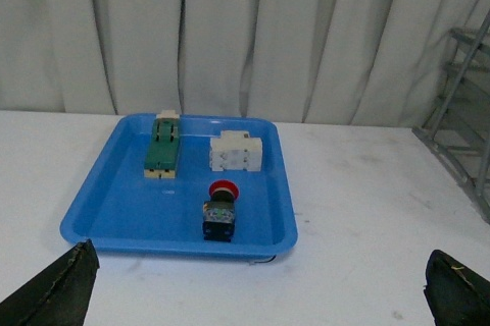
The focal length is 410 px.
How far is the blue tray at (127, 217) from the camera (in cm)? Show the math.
True size ≈ 26.0 cm
Edge pixels: (86, 178), (288, 192)
Size in the image = sqrt((288 - 86)^2 + (192 - 178)^2) = 202 px
Depth = focal length * true size / size in the image = 410 * 26.0 / 202 = 52.8 cm
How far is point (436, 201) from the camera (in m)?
0.562
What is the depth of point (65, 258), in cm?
8.9
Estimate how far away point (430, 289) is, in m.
0.099
